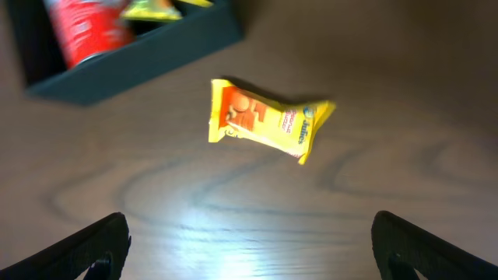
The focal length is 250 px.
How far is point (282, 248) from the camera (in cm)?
26.2
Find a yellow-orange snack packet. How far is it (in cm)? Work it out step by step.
Pixel: (250, 117)
Endpoints: (211, 111), (315, 132)
Size in the image = sqrt((315 - 211)**2 + (132 - 111)**2) = 106 px
True size ~ 10.6 cm
Depth = focal length * true size / size in the image = 250 * 10.6 / 106 = 25.0 cm
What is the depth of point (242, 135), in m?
0.246
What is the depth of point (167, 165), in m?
0.282
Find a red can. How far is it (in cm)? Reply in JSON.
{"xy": [92, 31], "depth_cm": 22.6}
